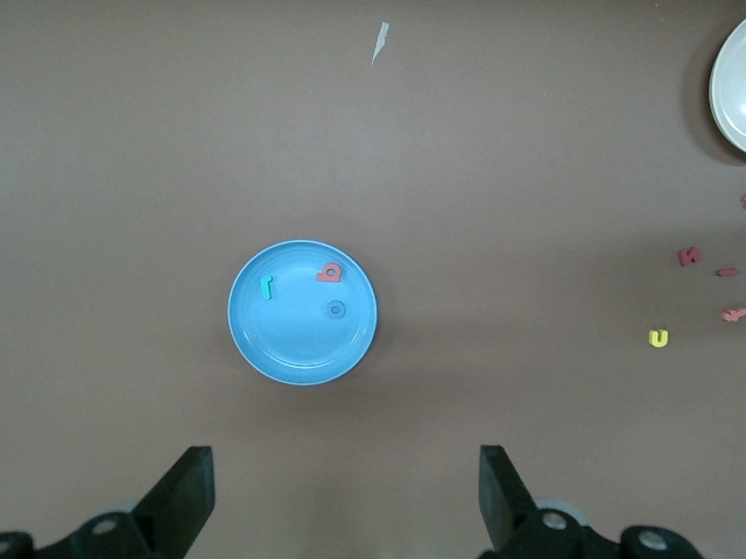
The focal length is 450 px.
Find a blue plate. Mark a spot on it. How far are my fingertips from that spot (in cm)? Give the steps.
Where the fingertips would meet: pixel (348, 455), depth: about 16.4 cm
Blue plate: pixel (301, 302), depth: about 62.0 cm
Ahead = object depth - fingertip depth = 62.0 - 16.4 = 45.6 cm
Right of the fingertips: about -9.3 cm
Down from the fingertips: about -3.8 cm
Straight-line distance = sqrt(ahead^2 + right^2 + down^2) = sqrt(45.6^2 + (-9.3)^2 + (-3.8)^2) = 46.7 cm
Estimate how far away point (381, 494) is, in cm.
66.7
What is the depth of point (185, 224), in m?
0.60
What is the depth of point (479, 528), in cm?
68.0
